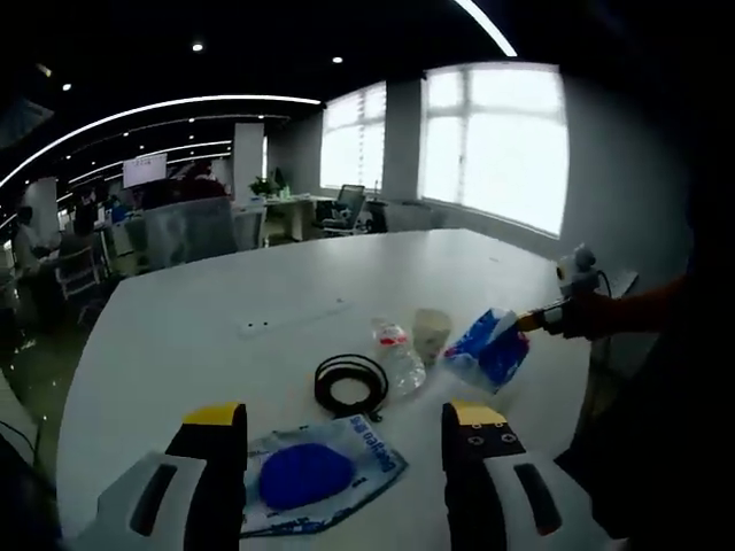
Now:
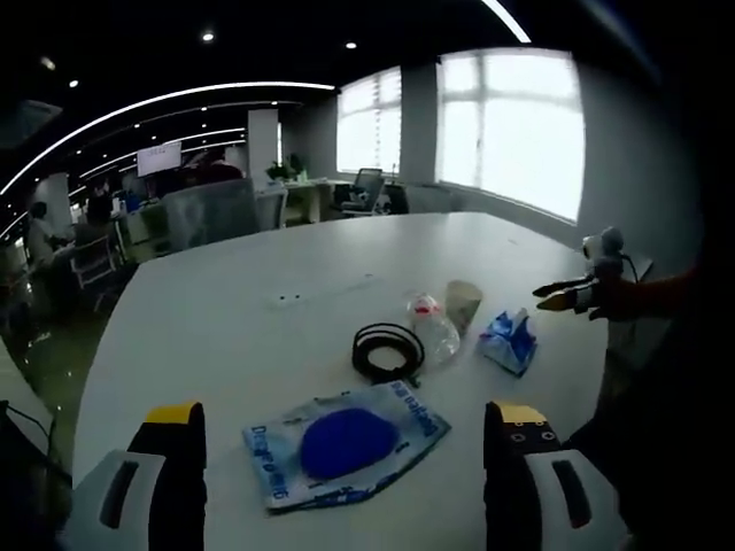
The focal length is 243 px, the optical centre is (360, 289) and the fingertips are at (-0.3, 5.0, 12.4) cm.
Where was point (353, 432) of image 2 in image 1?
[310, 466]
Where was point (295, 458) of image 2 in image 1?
[254, 488]
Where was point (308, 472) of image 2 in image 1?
[266, 501]
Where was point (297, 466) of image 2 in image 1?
[256, 496]
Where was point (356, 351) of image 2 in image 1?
[318, 384]
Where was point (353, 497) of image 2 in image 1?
[308, 528]
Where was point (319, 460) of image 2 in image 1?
[277, 491]
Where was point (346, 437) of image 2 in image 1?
[303, 471]
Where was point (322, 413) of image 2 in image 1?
[281, 446]
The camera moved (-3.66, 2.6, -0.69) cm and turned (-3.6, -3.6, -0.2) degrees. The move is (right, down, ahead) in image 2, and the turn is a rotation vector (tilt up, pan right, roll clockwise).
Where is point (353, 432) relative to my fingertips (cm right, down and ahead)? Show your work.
Match in image 1: (310, 466)
Lens distortion: too large to triangulate
Depth by eye ≈ 25.3 cm
Right of the camera ≈ -0.8 cm
Down from the camera ≈ 16.9 cm
From the fingertips = (right, down, depth) - fingertips = (-0.8, 16.9, 25.3) - (-0.3, 5.0, 12.4) = (-0.5, 11.9, 12.9) cm
Would the fingertips close on that exact spot? no
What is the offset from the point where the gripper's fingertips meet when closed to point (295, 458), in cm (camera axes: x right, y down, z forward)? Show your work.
Match in image 1: (254, 488)
Lens distortion: too large to triangulate
Depth by eye ≈ 21.6 cm
Right of the camera ≈ -7.2 cm
Down from the camera ≈ 18.8 cm
From the fingertips = (right, down, depth) - fingertips = (-7.2, 18.8, 21.6) - (-0.3, 5.0, 12.4) = (-6.9, 13.8, 9.2) cm
Would the fingertips close on that exact spot? no
